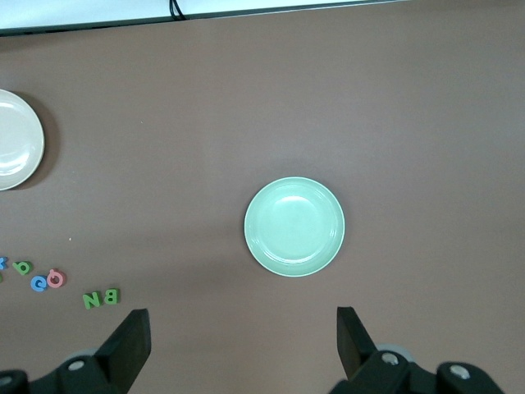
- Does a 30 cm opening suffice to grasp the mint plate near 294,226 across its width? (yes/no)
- Yes
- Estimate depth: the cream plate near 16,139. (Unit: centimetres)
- About 62.7 cm
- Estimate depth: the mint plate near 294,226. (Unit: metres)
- About 0.644 m
